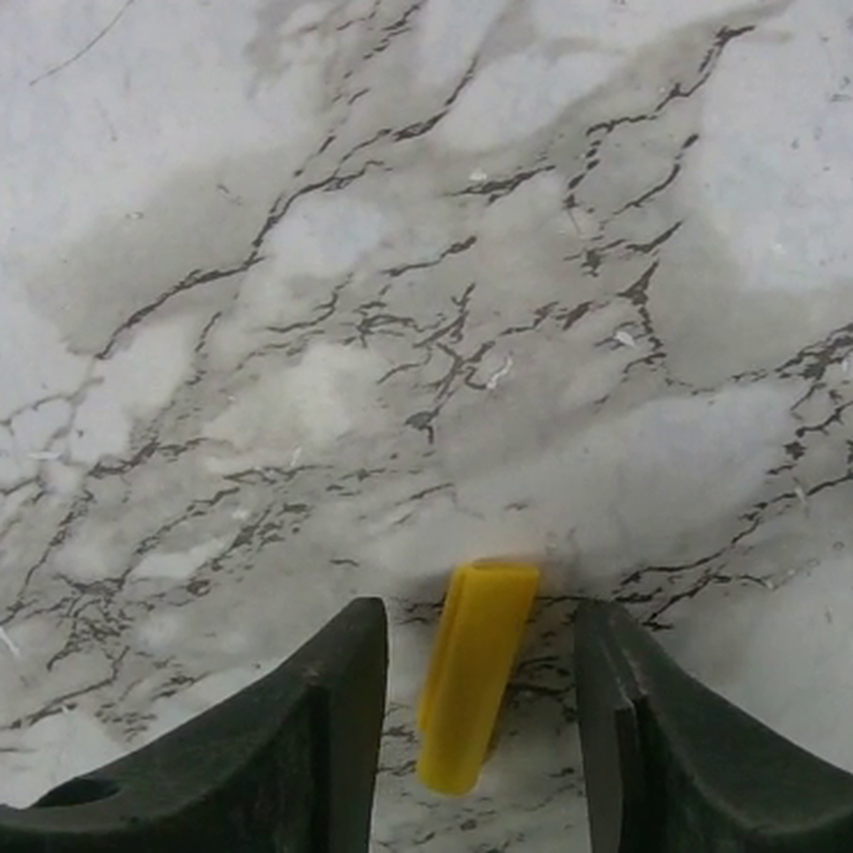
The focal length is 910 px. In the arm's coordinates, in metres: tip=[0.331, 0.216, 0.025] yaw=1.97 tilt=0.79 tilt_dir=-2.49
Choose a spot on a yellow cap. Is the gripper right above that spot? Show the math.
Yellow cap: pixel (489, 593)
Spot straight below the gripper: (481, 618)
Gap right in the image ≈ 0.001 m
Gap up in the image ≈ 0.004 m
Image right, in the arm's axes = (cos(yaw), sin(yaw)) = (cos(1.97), sin(1.97)) = (-0.389, 0.921)
Image up, in the arm's axes = (-sin(yaw), cos(yaw)) = (-0.921, -0.389)
Move = gap right × image right + gap up × image up = 0.001 × (-0.389, 0.921) + 0.004 × (-0.921, -0.389) = (-0.004, -0.001) m
Target = tip + move = (0.331, 0.216) + (-0.004, -0.001) = (0.327, 0.215) m
Length of the move = √((-0.004)² + (-0.001)²) = 0.004 m
Lined up (within 0.02 m)? 0.004 < 0.02, so yes
